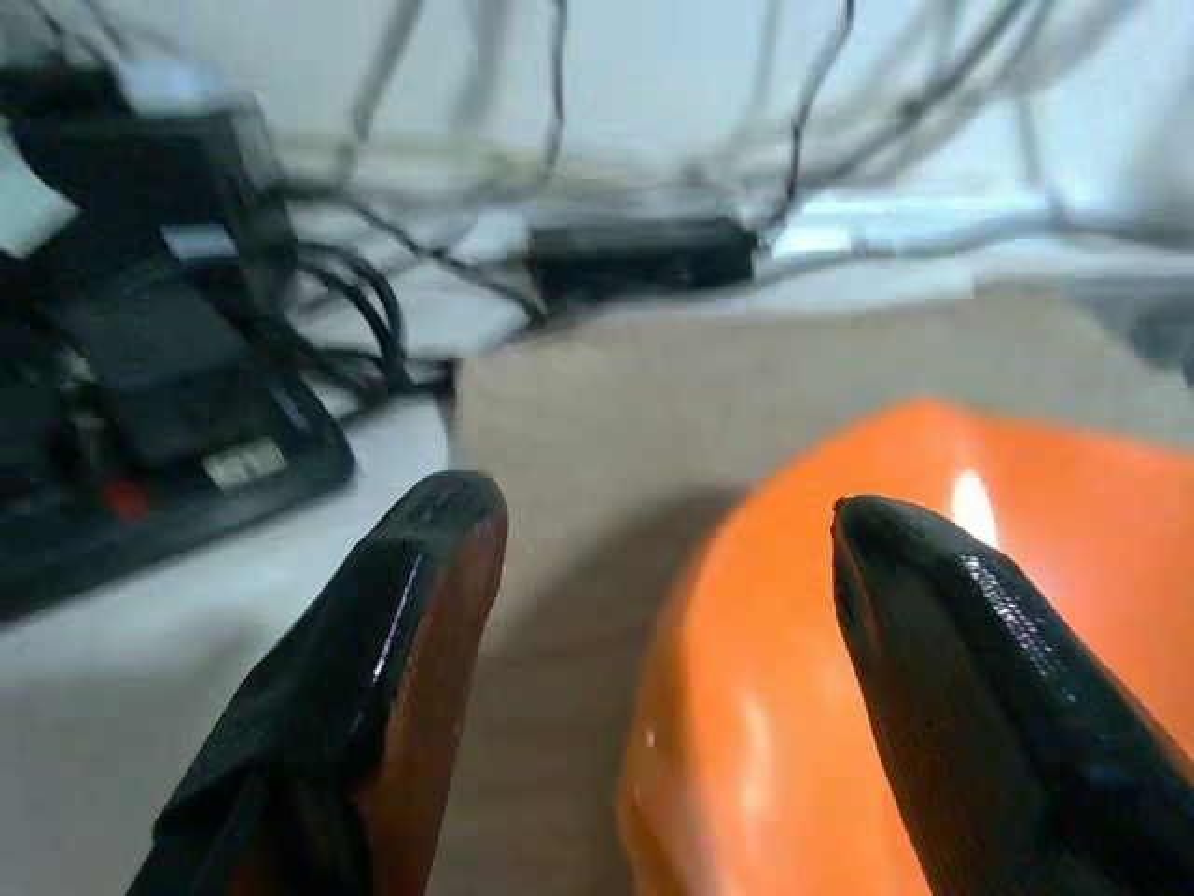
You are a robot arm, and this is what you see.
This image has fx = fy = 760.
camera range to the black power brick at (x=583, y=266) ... 17.2 inches
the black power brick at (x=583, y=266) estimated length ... 5.4 inches
